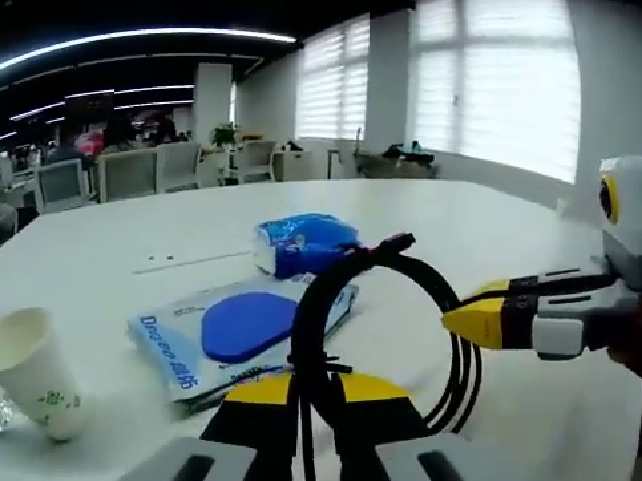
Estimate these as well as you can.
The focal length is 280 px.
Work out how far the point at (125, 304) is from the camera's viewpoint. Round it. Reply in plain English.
The distance from the camera to the point at (125, 304) is 28cm.
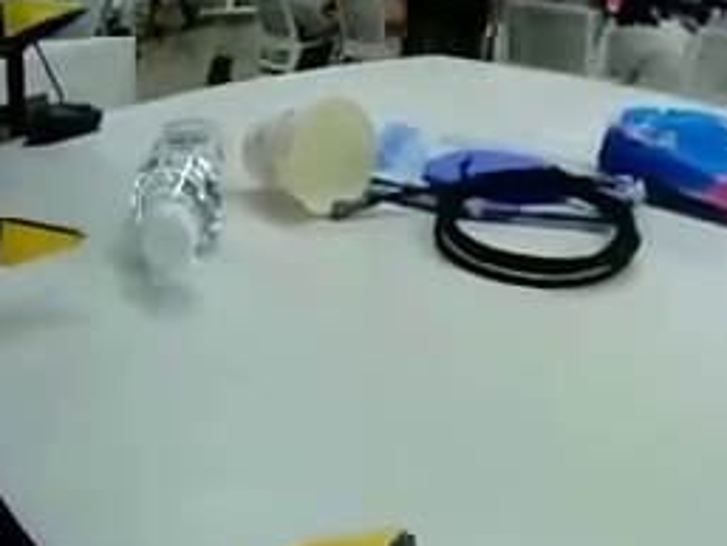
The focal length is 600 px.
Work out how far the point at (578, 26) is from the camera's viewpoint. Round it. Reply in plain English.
The distance from the camera to the point at (578, 26) is 242cm.
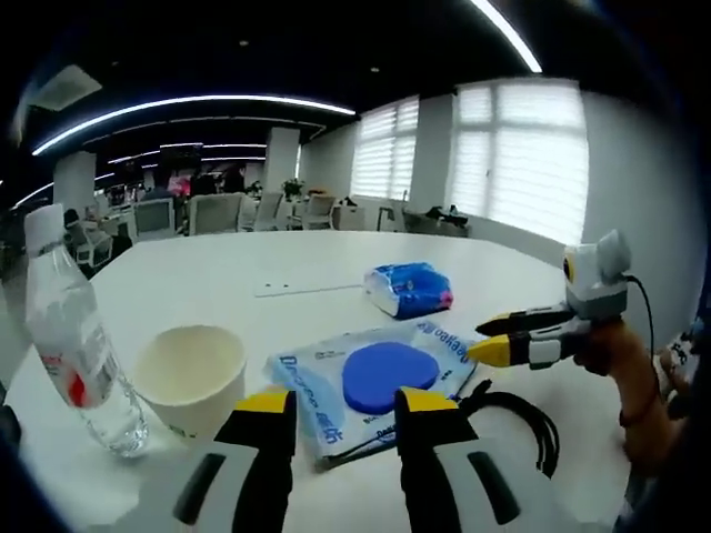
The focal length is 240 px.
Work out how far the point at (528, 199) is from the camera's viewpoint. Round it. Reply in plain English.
The distance from the camera to the point at (528, 199) is 169cm.
